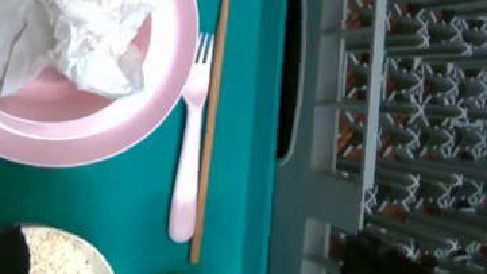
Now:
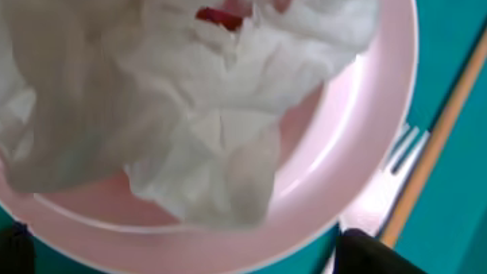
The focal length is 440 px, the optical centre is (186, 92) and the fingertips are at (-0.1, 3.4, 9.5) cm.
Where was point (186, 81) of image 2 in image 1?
[88, 24]
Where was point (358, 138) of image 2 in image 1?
[178, 47]
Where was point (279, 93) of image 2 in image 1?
[132, 21]
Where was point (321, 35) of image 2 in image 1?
out of view
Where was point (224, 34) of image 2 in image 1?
out of view
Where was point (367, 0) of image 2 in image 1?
out of view
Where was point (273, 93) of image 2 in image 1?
[129, 21]
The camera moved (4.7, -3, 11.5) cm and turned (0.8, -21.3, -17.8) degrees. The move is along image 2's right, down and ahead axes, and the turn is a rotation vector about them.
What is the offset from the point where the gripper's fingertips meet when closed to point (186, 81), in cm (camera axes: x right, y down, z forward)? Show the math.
Match in image 1: (88, 24)
Lens distortion: small
With the camera's turn undone = (88, 24) rotated by (-0.8, 21.3, 17.8) degrees = (276, 29)
Shift in x = 276 - 186 = 90 px
Pixels from centre = 276 - 186 = 90 px
Depth = (focal length * move right - pixels from centre * move ahead) / shift = (440 * 4.7 - 90 * 11.5) / 90 = (2068 - 1035) / 90 = 1033 / 90 = 11.5 cm
Right of the camera = (x - centre x) * depth / focal length = (186 - 186) * 11.5 / 440 = 0.0 cm
Down from the camera = (y - centre y) * depth / focal length = (81 - 92) * 11.5 / 440 = -0.3 cm
Offset = (right, down, depth) - fingertips = (0.0, -0.3, 11.5) - (-0.1, 3.4, 9.5) = (0.1, -3.7, 2.0) cm
If I closed now, would that point be between the fingertips? no
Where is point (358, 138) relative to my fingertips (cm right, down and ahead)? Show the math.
Match in image 1: (178, 47)
Lens distortion: small
With the camera's turn undone = (178, 47) rotated by (-0.8, 21.3, 17.8) degrees = (360, 77)
Shift in y = 77 - 138 = -61 px
Pixels from centre = 77 - 92 = -15 px
Depth = (focal length * move down - pixels from centre * move ahead) / shift = (440 * (-3) - (-15) * 11.5) / (-61) = (-1320 - (-172.5)) / (-61) = -1147.5 / (-61) = 18.8 cm
Right of the camera = (x - centre x) * depth / focal length = (358 - 186) * 18.8 / 440 = 7.3 cm
Down from the camera = (y - centre y) * depth / focal length = (138 - 92) * 18.8 / 440 = 2.0 cm
Offset = (right, down, depth) - fingertips = (7.3, 2.0, 18.8) - (-0.1, 3.4, 9.5) = (7.4, -1.4, 9.3) cm
If I closed now, would that point be between the fingertips? no
